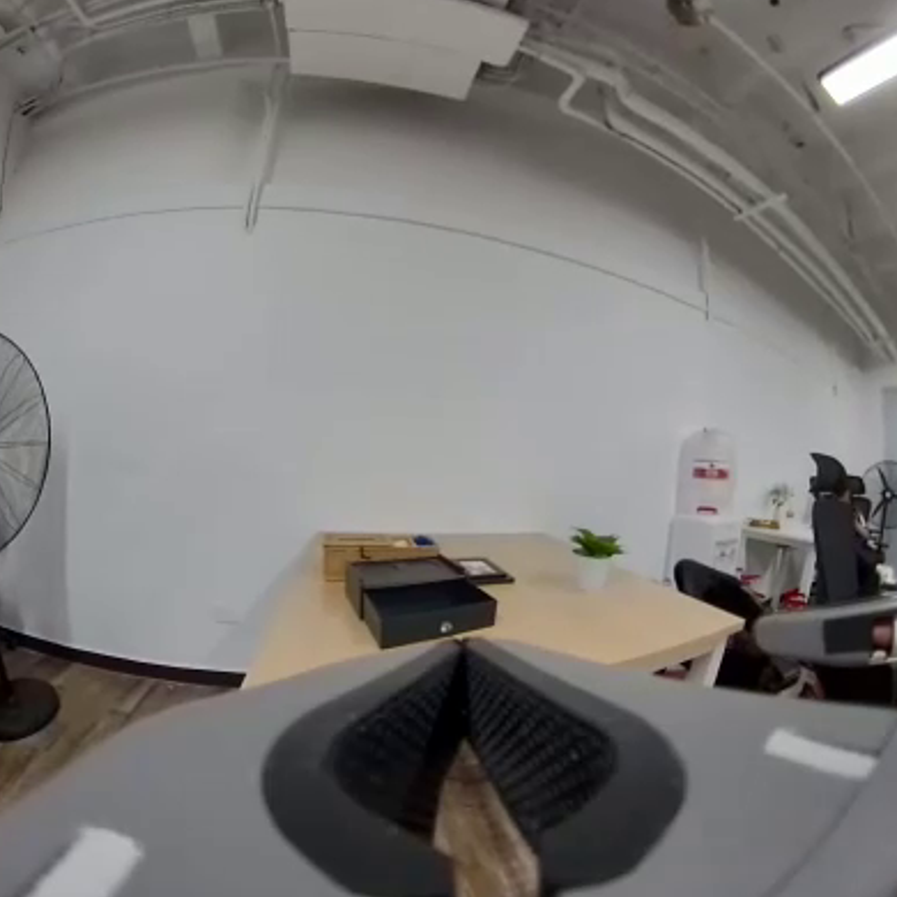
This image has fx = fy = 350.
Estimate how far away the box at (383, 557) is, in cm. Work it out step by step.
Actual size ~ 25.0 cm
Edges: (323, 557), (422, 557)
Size in the image = 422 - 323 = 99 px
Depth = focal length * actual size / size in the image = 350 * 25.0 / 99 = 88.4 cm
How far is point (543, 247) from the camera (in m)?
1.511
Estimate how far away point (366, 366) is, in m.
1.347
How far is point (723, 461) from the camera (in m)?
1.560
